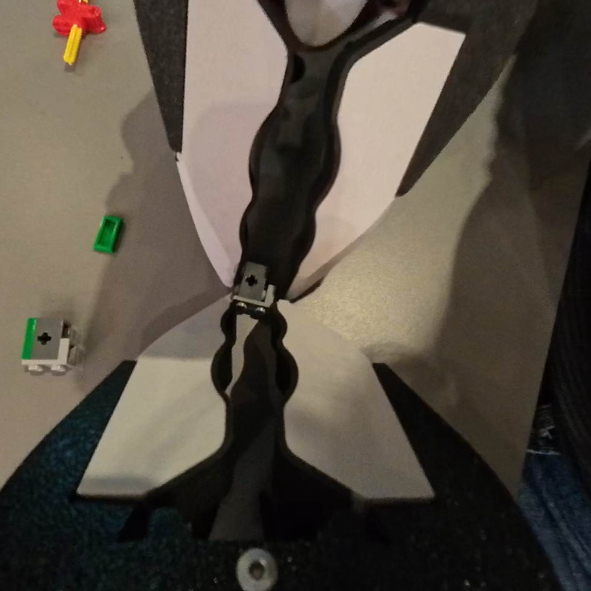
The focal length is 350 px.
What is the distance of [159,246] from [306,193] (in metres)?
0.07

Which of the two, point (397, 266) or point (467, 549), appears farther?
point (397, 266)

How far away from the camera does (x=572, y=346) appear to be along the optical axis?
0.20m

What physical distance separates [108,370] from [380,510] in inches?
4.36

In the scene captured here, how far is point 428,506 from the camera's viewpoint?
62 mm

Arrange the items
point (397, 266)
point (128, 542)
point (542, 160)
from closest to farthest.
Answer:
point (128, 542), point (397, 266), point (542, 160)

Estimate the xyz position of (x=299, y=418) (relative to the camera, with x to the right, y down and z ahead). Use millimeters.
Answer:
(0, 28, 77)

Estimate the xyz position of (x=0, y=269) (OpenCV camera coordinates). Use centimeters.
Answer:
(-12.2, -1.1, 13.1)

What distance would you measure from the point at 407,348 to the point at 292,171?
0.10 m

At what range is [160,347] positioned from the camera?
9.5 cm

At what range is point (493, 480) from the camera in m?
0.07

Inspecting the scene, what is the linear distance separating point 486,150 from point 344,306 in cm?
12.1

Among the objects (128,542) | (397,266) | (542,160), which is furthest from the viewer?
(542,160)

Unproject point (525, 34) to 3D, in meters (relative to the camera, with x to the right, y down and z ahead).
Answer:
(0.133, -0.153, 0.242)

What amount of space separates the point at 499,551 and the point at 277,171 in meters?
0.16

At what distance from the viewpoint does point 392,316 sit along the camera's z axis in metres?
0.16

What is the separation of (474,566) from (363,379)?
4.4cm

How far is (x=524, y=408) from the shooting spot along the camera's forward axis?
0.16 meters

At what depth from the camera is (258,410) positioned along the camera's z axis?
133 mm

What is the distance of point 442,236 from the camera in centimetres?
18.0

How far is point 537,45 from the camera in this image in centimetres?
24.1
